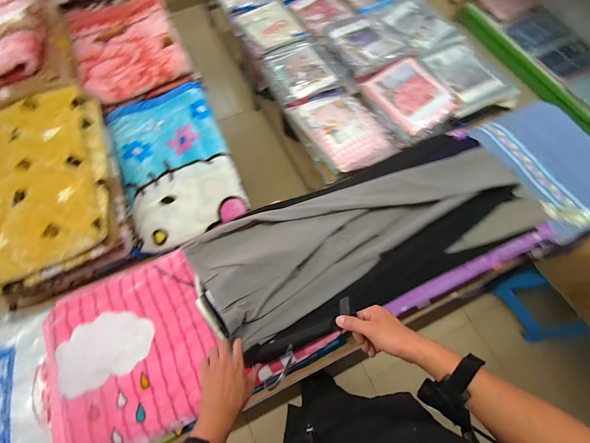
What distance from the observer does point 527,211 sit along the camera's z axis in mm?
816

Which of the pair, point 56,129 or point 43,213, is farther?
point 56,129

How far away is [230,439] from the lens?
111.9 centimetres

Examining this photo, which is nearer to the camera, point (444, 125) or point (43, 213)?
point (43, 213)

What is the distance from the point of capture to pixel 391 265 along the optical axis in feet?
2.631

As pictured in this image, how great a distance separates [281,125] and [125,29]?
86.7 cm

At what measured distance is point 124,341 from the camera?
0.845 metres

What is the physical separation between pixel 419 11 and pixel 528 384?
5.973 ft

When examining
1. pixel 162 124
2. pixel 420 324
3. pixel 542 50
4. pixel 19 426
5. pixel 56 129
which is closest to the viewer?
pixel 19 426

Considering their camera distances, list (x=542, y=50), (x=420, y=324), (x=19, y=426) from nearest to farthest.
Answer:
(x=19, y=426), (x=420, y=324), (x=542, y=50)

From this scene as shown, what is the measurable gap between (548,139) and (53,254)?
1.692 m

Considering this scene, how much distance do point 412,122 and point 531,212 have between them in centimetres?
51.1

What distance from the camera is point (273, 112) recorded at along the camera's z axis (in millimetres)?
1569

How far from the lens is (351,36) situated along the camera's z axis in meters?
1.260

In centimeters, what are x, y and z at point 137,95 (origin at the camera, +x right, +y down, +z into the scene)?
(-69.4, -55.5, 123.0)

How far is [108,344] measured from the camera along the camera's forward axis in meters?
0.837

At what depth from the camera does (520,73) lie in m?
1.777

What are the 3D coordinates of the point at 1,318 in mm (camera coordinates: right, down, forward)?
(-969, 320, 921)

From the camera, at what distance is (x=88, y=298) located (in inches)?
34.50

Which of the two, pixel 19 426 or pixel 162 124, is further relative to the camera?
pixel 162 124

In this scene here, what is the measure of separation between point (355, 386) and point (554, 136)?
126.8 centimetres

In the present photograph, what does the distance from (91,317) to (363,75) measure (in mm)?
1364

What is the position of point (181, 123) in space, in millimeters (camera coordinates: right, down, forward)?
(-487, -419, 1190)
